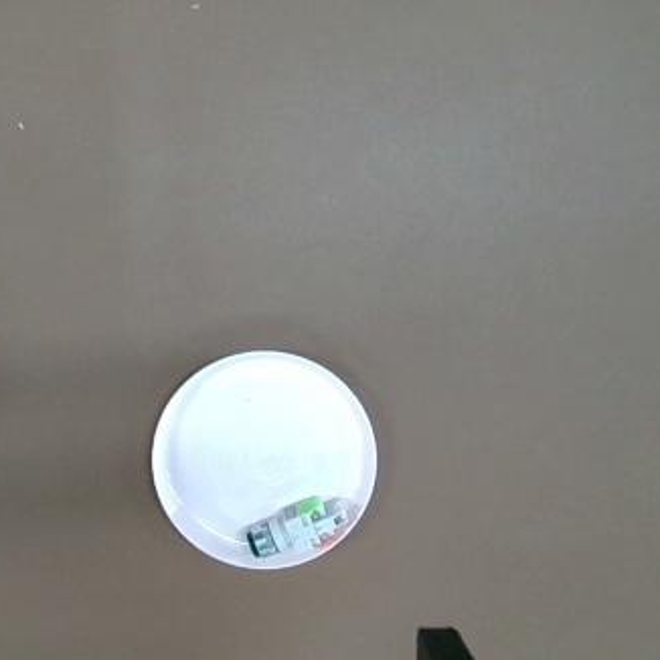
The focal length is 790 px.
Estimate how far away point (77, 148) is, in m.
0.63
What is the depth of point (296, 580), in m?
0.68
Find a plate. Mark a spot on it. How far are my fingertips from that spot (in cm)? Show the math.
Where the fingertips would meet: pixel (188, 644), depth: about 16.4 cm
Plate: pixel (264, 432), depth: about 65.5 cm
Forward = object depth - fingertip depth = 65.5 - 16.4 = 49.1 cm
Right of the fingertips: about 3.1 cm
Down from the fingertips: about 0.1 cm
Total distance = sqrt(forward^2 + right^2 + down^2) = sqrt(49.1^2 + 3.1^2 + 0.1^2) = 49.2 cm
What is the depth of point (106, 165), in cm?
63.3
